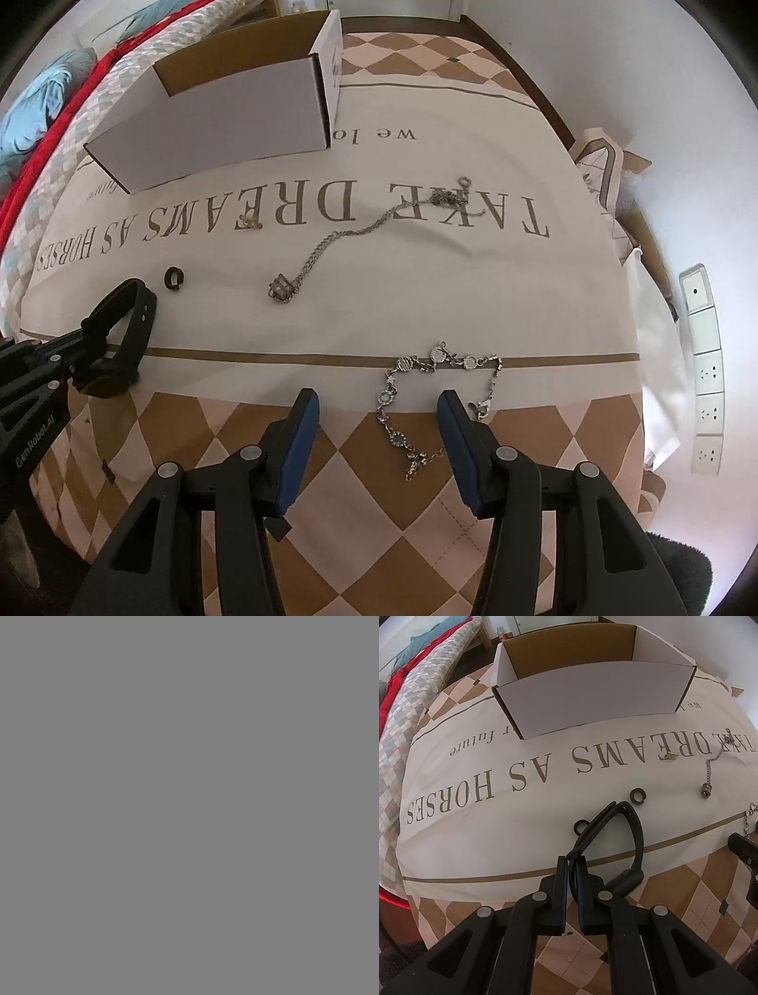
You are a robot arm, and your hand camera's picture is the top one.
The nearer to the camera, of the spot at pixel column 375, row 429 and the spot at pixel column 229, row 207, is the spot at pixel column 375, row 429.
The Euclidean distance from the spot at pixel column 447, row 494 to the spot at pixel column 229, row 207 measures 19.6 cm.
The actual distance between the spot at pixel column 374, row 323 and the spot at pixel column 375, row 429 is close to 4.8 cm.
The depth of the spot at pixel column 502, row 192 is 15.5 cm.
